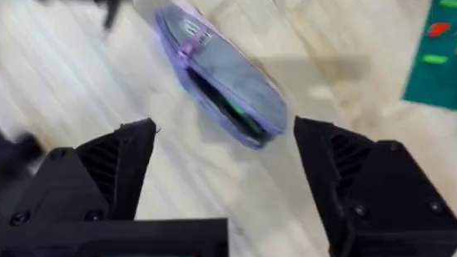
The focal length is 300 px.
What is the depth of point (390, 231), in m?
0.100
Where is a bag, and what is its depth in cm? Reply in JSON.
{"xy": [219, 83], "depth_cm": 34.2}
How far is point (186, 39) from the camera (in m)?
0.344
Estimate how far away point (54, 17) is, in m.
0.443
